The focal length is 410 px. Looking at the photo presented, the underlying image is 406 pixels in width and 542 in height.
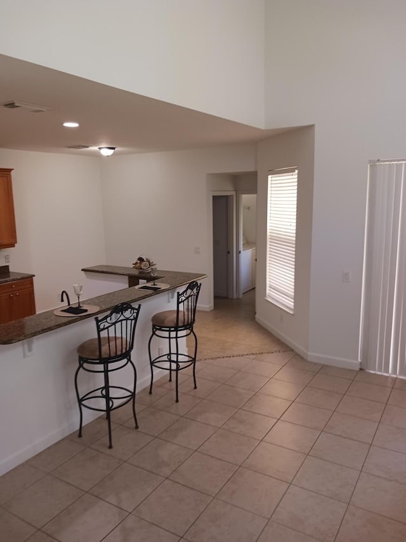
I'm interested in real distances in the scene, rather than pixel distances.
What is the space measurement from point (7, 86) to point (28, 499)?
109 inches

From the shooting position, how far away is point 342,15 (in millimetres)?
4281

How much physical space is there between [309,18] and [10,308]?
17.2 ft

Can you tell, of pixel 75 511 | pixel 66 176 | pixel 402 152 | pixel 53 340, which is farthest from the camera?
pixel 66 176

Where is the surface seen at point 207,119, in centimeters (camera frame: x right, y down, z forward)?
(5, -151, 413)

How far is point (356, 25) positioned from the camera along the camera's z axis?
4.23 metres

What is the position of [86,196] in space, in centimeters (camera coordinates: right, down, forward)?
(-216, -138, 768)

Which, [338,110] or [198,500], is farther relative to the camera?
[338,110]

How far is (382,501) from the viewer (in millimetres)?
2738

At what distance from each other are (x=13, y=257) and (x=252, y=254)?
15.5 feet

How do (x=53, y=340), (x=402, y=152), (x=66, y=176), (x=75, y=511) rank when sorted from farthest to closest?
(x=66, y=176) → (x=402, y=152) → (x=53, y=340) → (x=75, y=511)

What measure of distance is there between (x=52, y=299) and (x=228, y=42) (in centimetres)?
494

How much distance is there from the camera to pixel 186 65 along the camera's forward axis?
140 inches

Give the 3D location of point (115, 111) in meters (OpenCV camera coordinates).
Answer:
(-0.77, -1.40, 3.64)

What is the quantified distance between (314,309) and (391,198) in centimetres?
150

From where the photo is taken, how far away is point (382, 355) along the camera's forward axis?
15.3ft

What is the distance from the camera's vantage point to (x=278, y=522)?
2.57m

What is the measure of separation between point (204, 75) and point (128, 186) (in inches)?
162

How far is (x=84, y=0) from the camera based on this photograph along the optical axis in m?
2.64

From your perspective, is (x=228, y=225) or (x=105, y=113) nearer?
(x=105, y=113)

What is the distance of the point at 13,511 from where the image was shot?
2688 millimetres

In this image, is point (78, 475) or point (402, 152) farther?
point (402, 152)

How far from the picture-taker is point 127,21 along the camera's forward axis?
9.73ft
